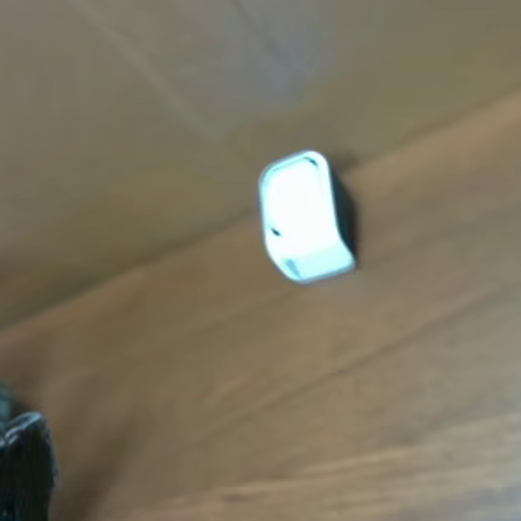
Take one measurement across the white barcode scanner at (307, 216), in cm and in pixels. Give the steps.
True size ~ 14.7 cm
Edges: (299, 153), (315, 279)
Apparent size = sqrt((315 - 299)**2 + (279 - 153)**2) = 127 px
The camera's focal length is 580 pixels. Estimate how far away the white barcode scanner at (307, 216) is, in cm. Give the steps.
Depth = focal length * true size / apparent size = 580 * 14.7 / 127 = 67.1 cm
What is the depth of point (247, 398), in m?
0.64
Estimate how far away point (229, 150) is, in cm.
74.8
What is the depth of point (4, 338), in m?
1.00
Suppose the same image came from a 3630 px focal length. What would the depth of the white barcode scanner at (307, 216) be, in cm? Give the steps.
Depth = focal length * true size / apparent size = 3630 * 14.7 / 127 = 420.2 cm
